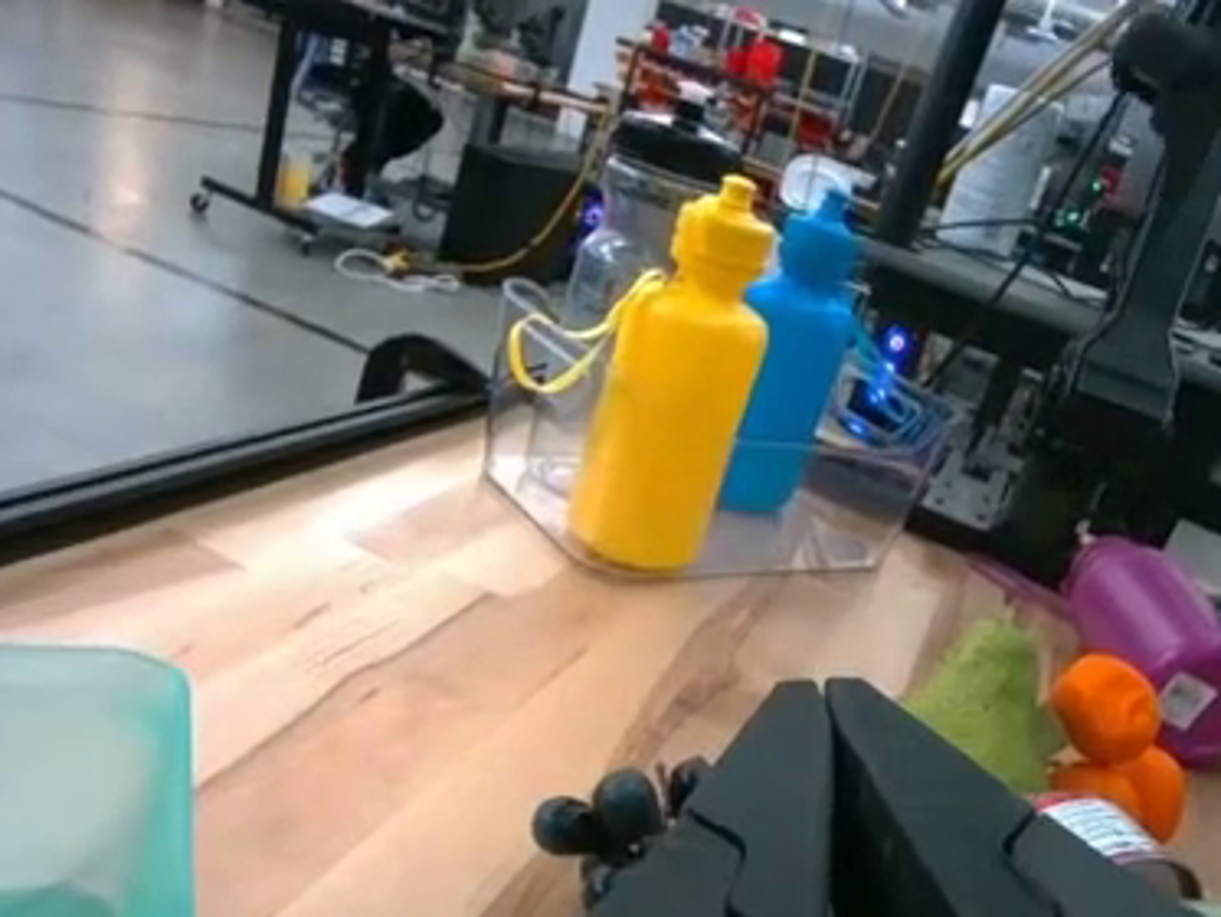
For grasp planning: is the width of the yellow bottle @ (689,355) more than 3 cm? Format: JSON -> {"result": true}
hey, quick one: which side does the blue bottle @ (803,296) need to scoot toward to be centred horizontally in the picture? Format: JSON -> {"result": "left"}
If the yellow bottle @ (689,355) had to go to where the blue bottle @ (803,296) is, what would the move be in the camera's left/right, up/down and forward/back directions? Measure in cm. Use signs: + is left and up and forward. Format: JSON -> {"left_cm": -6.0, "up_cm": 5.3, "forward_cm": 11.5}
